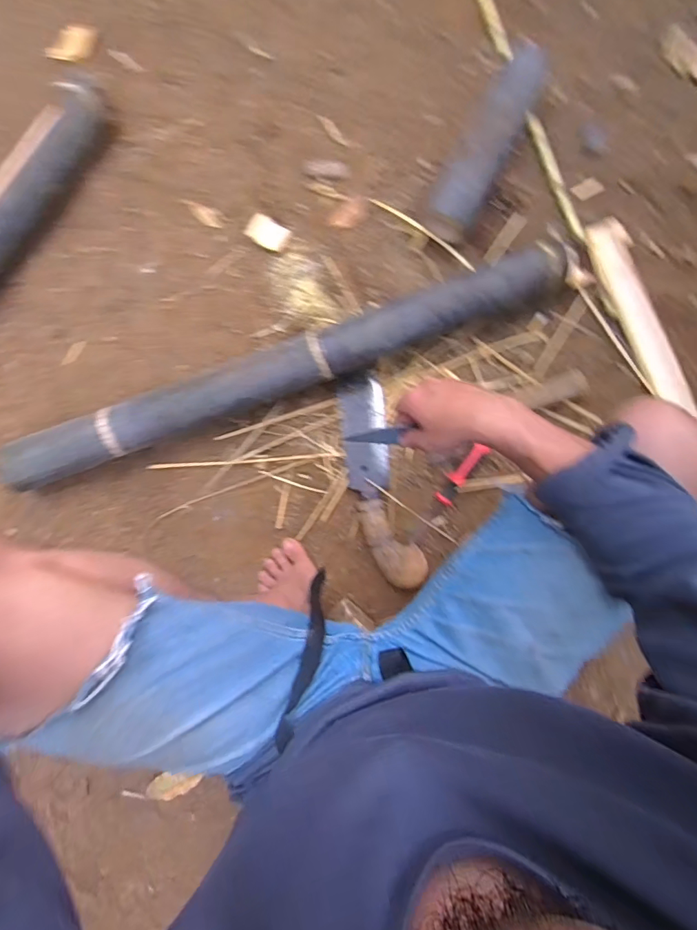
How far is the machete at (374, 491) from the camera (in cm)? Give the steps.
Endpoints: (351, 379), (407, 590)
Actual span: about 36.2 cm
Apparent span = sqrt((407 - 351)^2 + (590 - 379)^2) = 218 px
Focal length: about 460 px
Depth = focal length * actual span / apparent span = 460 * 36.2 / 218 = 76.4 cm
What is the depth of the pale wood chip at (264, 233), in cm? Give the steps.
Endpoints: (248, 221), (286, 246)
Actual span: about 8.0 cm
Apparent span = sqrt((286 - 248)^2 + (246 - 221)^2) = 45 px
Depth = focal length * actual span / apparent span = 460 * 8.0 / 45 = 81.8 cm
